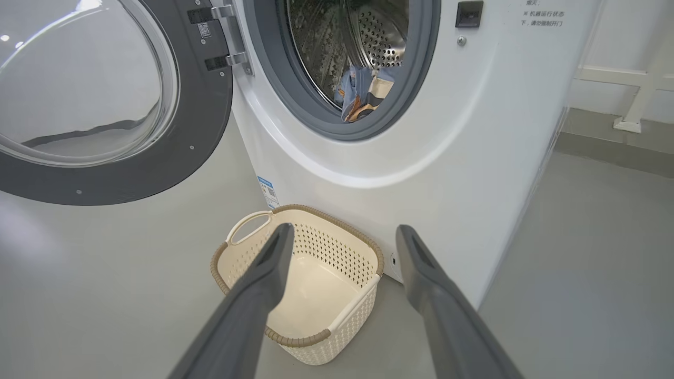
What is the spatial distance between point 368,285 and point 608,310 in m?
0.430

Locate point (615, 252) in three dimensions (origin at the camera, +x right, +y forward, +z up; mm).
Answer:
(575, 503, -131)

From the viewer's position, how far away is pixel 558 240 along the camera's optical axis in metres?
0.546

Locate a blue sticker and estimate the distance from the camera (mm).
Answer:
(269,192), 672 mm

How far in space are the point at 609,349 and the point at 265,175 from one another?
71.2cm

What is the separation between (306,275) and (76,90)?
0.492 metres

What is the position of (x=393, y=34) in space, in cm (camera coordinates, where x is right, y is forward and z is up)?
(12.3, 55.2, 33.6)

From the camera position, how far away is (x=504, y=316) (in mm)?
433

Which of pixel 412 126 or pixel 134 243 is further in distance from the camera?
pixel 134 243

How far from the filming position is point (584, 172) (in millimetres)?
719

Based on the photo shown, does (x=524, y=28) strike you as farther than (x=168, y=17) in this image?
No

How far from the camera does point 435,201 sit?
0.335 metres

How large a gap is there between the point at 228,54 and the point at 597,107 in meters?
1.098

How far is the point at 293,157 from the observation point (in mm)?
506

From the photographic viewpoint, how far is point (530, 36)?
193mm

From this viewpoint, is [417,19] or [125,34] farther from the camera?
[125,34]

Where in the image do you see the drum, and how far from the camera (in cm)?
(368, 37), 58.2 cm

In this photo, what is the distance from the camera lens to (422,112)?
304 mm

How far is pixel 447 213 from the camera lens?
0.332 meters
